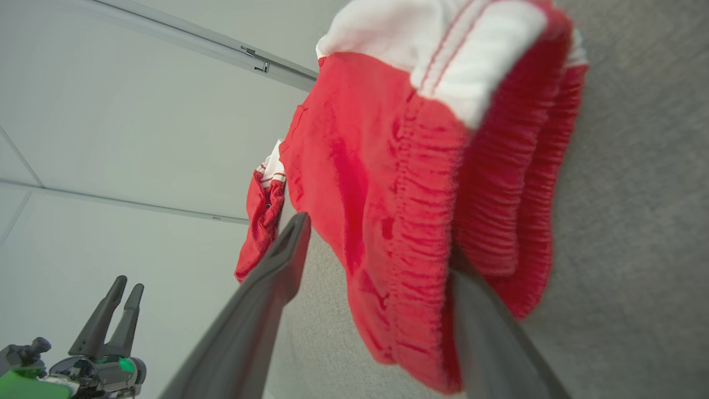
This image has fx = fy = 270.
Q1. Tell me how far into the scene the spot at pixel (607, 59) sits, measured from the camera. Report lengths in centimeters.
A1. About 8.1 cm

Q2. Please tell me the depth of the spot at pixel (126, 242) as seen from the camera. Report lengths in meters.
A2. About 1.089 m

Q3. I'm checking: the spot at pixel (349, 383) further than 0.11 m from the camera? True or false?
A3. True

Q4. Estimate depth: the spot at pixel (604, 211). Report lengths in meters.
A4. About 0.082 m

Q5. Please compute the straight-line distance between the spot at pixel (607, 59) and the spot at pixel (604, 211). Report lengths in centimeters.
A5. About 4.7 cm

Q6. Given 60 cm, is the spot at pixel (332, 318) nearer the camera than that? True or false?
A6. True

